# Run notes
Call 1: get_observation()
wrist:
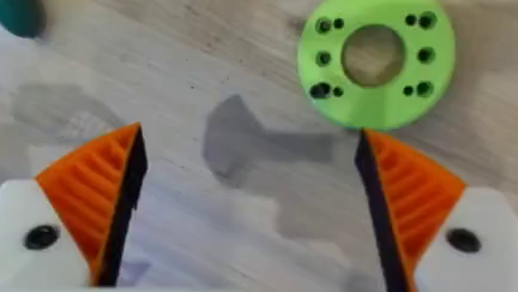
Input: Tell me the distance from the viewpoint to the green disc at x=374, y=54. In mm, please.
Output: 277
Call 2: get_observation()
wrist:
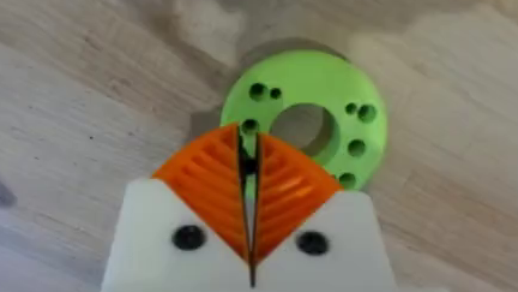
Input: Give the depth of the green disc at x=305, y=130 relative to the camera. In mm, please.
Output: 248
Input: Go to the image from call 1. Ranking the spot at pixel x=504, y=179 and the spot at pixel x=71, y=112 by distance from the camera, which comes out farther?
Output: spot at pixel x=71, y=112
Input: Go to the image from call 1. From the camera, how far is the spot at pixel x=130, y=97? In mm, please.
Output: 317
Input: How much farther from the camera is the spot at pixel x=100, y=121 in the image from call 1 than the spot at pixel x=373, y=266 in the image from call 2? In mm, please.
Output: 192
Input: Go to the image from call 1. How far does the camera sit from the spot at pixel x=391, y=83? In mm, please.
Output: 265
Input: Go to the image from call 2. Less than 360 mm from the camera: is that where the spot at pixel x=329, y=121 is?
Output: Yes.
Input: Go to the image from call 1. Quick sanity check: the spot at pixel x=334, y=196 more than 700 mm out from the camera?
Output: No.
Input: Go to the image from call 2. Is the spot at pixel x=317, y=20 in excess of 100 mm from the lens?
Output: Yes.
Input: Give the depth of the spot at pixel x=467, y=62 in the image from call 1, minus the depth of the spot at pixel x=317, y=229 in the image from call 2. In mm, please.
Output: 123
